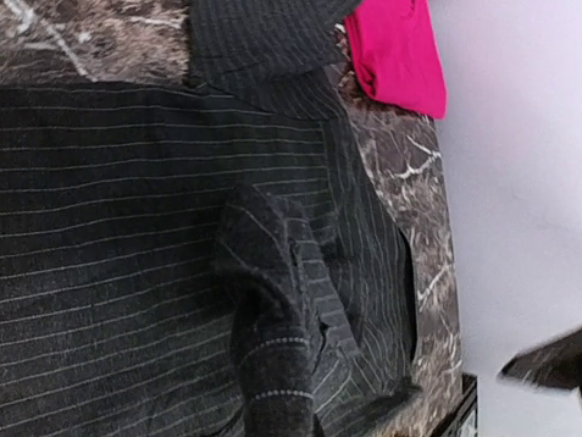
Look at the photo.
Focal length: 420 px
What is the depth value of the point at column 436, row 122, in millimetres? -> about 716 mm
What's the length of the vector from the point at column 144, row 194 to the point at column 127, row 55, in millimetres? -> about 96 mm
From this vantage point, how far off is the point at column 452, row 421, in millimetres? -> about 584 mm
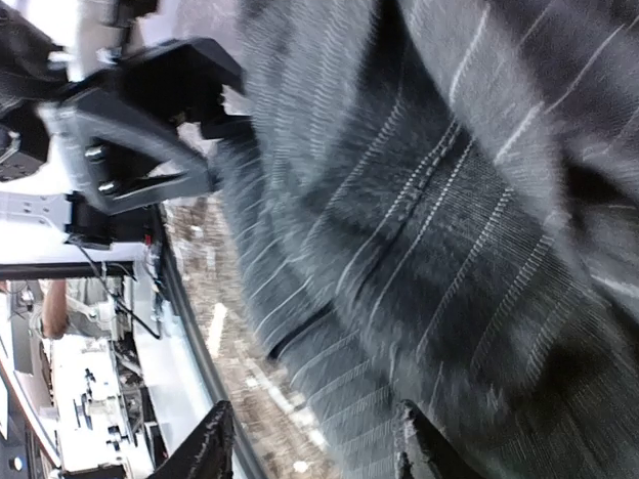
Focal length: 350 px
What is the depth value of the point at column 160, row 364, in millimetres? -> about 534 mm
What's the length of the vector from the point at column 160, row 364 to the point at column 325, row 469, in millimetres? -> about 468 mm
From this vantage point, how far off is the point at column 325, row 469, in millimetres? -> about 167 mm
